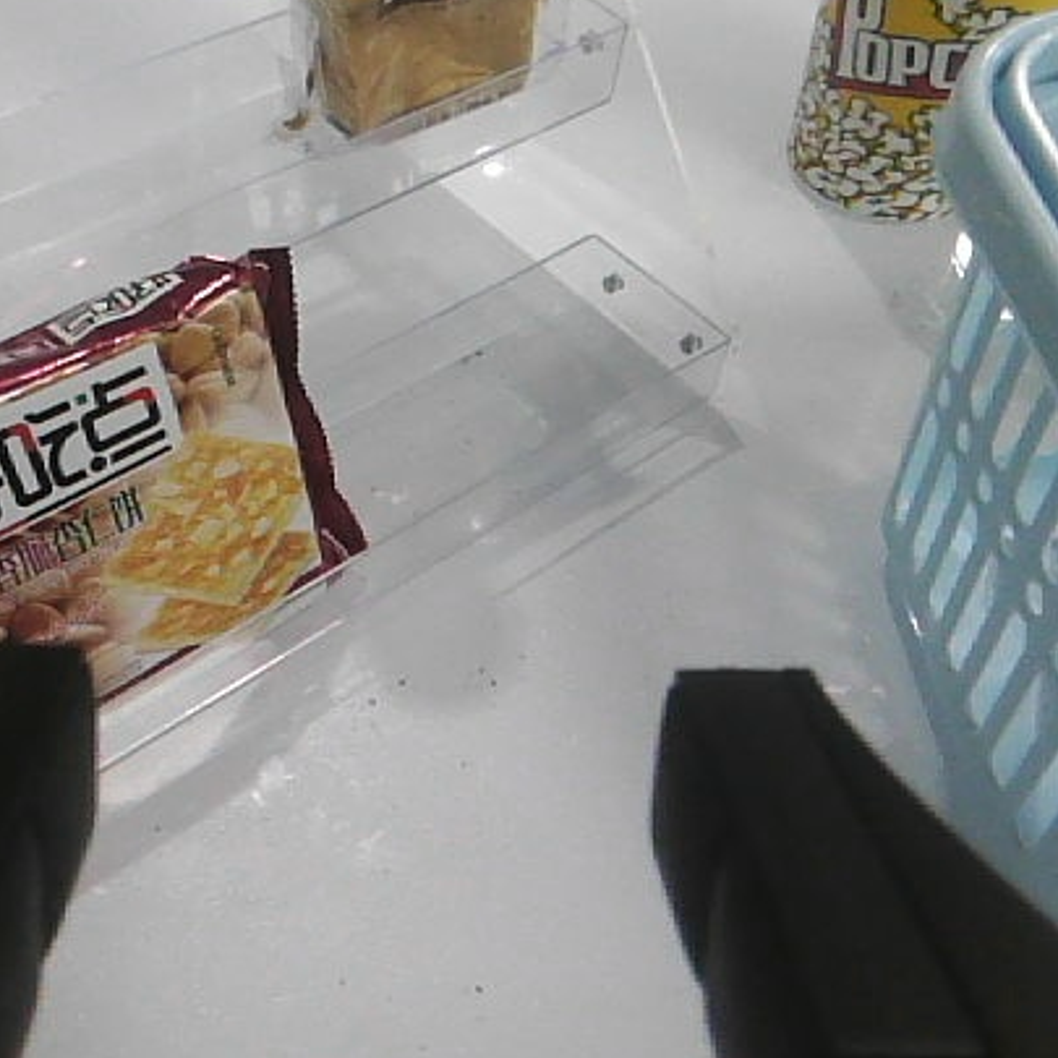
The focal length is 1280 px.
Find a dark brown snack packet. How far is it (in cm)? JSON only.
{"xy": [111, 484], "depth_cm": 35.8}
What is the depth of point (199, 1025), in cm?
35.2
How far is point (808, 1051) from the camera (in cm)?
7.3
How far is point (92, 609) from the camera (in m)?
0.371
